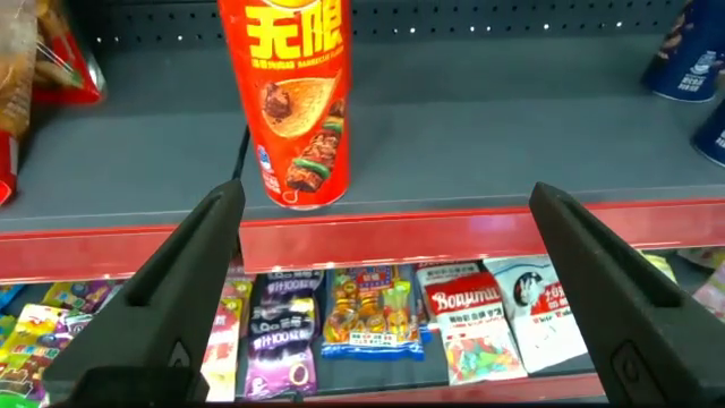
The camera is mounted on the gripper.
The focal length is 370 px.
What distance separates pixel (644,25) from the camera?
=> 47.8 centimeters
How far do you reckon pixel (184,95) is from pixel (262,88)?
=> 22.6 centimeters
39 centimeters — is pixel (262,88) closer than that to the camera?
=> Yes
